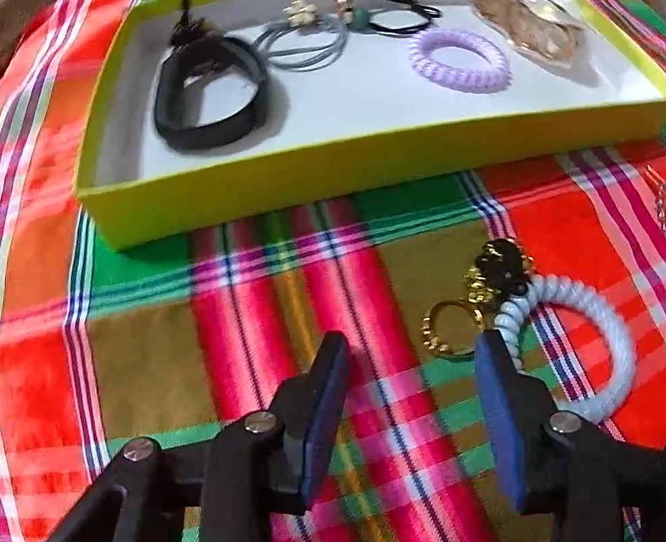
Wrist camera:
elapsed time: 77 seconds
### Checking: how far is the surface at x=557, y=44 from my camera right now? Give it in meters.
Approx. 0.177 m.

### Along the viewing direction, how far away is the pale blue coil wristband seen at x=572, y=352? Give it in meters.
Approx. 0.124 m.

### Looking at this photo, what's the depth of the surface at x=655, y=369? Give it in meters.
Approx. 0.116 m.

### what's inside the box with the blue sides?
the box's sides are yellow-green, not blue; it has hair ties and a black band in it.

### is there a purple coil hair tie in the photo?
yes, there's a light purple one in view.

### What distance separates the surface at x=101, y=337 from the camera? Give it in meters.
Approx. 0.130 m.

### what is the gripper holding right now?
it doesn't seem to be holding anything, since its jaws are open with nothing gripped between them.

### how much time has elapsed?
77 seconds have elapsed.

